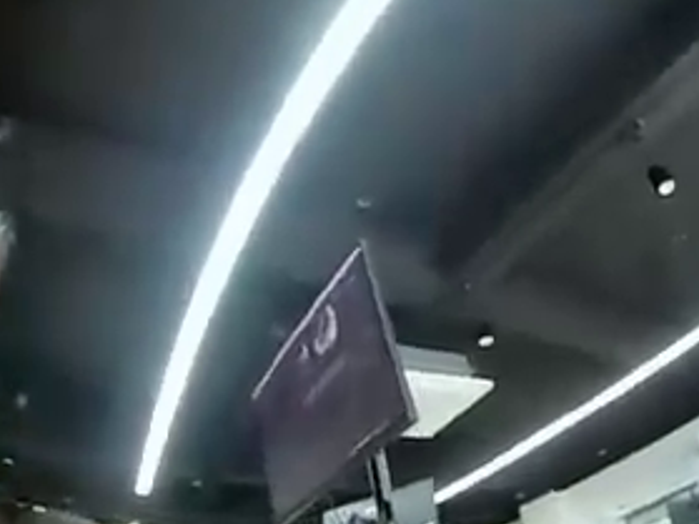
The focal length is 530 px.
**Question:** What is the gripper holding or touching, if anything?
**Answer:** No gripper is visible

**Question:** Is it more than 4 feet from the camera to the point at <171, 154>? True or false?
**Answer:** True.

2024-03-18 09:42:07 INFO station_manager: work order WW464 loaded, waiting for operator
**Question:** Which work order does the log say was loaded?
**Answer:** WW464

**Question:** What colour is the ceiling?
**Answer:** The ceiling is dark grey, close to black.

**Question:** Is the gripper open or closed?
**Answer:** It can't be told, because no gripper is visible in the photo.

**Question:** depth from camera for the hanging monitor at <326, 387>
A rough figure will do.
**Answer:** ~3 feet.

